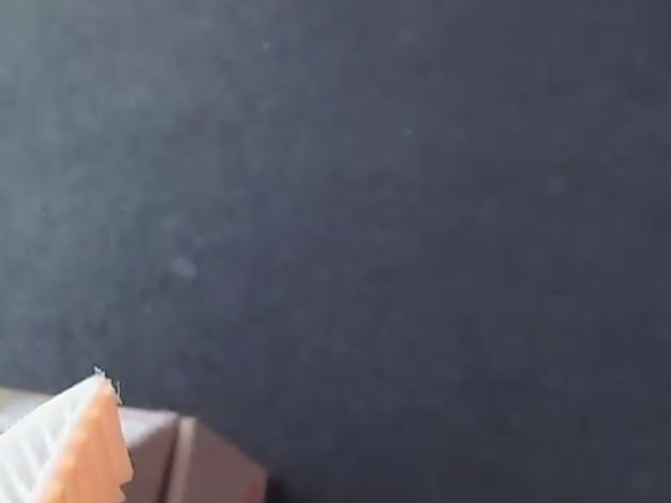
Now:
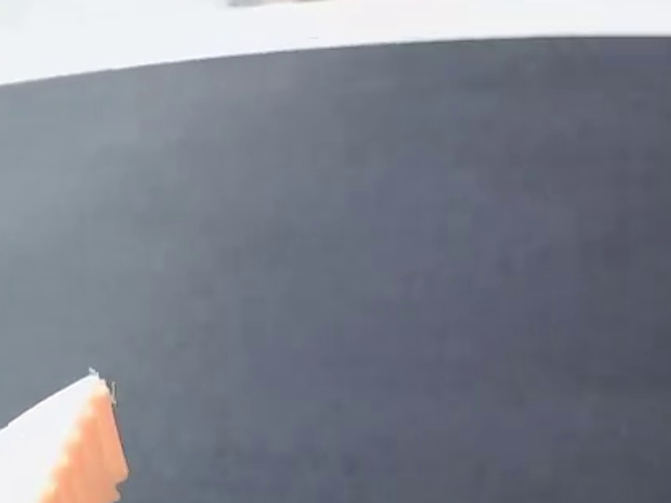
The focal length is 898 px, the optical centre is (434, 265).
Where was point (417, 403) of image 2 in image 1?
[546, 106]
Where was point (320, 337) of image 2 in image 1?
[432, 34]
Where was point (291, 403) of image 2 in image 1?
[408, 112]
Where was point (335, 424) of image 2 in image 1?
[459, 133]
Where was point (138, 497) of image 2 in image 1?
[247, 239]
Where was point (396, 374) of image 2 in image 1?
[520, 73]
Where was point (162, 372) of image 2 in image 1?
[259, 90]
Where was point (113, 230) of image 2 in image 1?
out of view
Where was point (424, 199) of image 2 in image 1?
out of view
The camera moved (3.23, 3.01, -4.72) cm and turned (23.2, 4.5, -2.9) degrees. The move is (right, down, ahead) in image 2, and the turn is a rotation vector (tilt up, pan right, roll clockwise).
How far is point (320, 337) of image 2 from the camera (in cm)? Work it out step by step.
In image 1: (432, 34)
Lens distortion: too large to triangulate
Estimated depth ≈ 58.0 cm
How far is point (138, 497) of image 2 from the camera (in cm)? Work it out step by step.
In image 1: (247, 239)
Lens distortion: too large to triangulate
Estimated depth ≈ 48.0 cm
